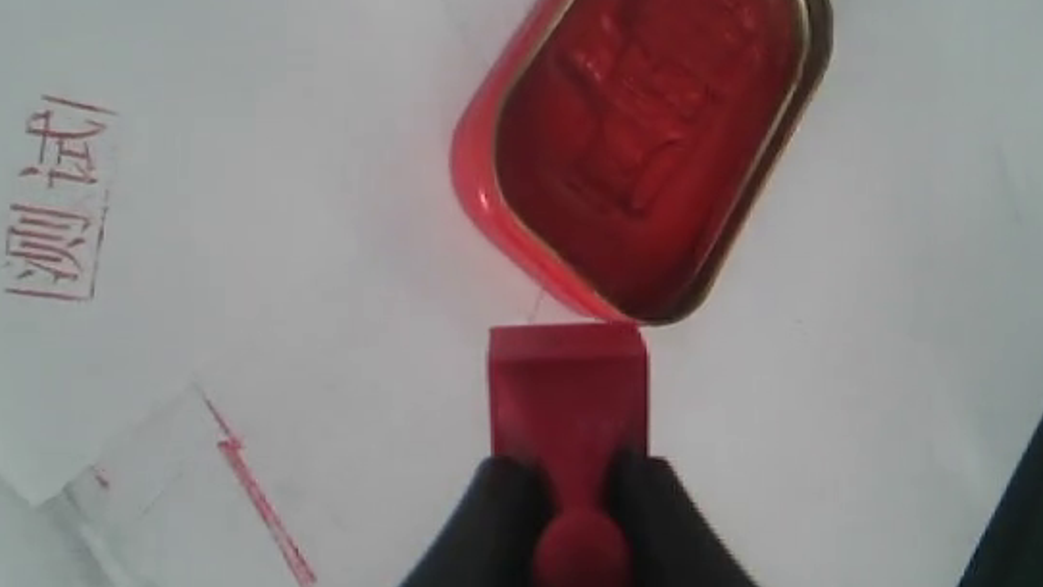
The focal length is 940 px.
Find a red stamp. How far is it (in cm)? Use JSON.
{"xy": [56, 222], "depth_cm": 18.9}
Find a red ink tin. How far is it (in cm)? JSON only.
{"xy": [622, 135], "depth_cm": 26.0}
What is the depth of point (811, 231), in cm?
31.4
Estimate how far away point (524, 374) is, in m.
0.113
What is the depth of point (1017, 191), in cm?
39.0
